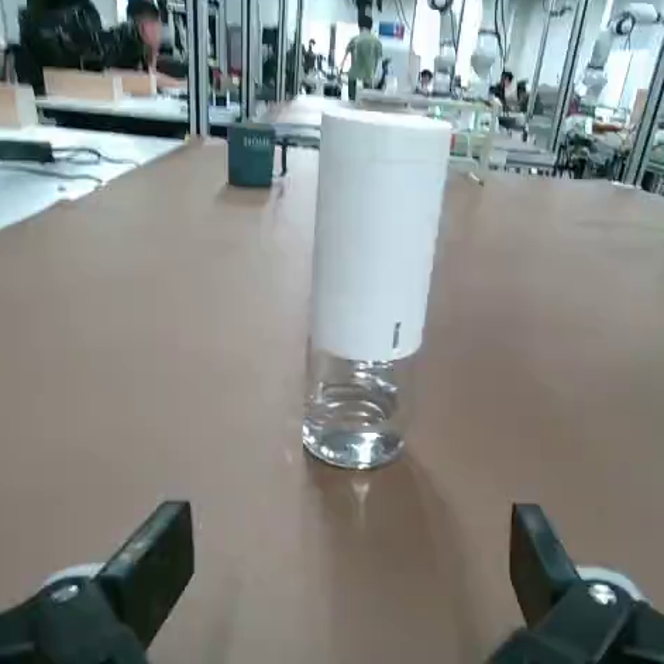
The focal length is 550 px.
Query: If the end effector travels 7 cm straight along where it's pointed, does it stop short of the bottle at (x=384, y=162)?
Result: Yes.
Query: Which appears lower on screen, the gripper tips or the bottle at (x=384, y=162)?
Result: The gripper tips.
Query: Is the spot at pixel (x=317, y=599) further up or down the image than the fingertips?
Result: Down.
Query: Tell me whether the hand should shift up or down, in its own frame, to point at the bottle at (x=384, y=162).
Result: Up.
